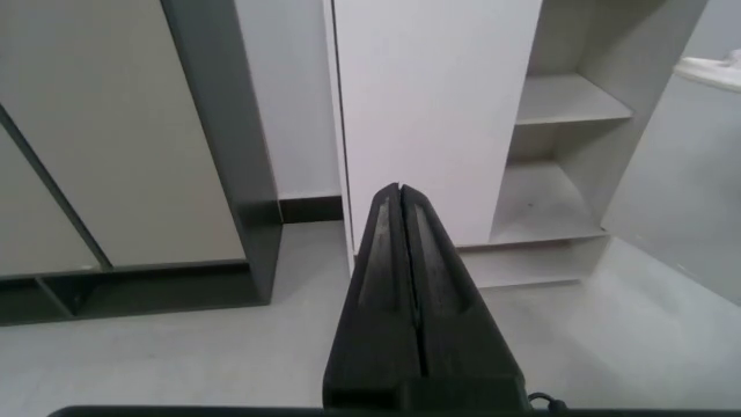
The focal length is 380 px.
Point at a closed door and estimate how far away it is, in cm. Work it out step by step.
Pixel: (434, 104)
Endpoints: (336, 134), (511, 134)
Span in pixels = 511 − 336 = 175 px
Physical span ≈ 26.6 cm
Depth = focal length × physical span ÷ span in pixels = 380 × 26.6 ÷ 175 = 57.8 cm
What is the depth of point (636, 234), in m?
0.687
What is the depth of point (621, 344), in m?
0.719
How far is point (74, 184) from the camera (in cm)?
57.8
